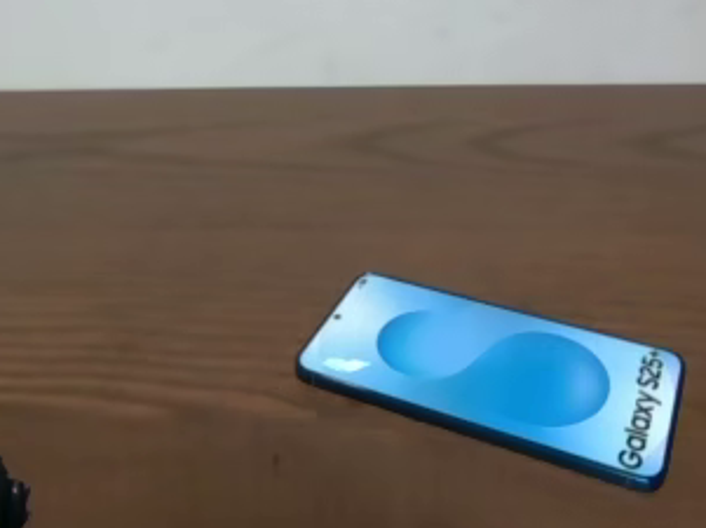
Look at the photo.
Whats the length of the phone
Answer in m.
Roughly 0.156 metres.
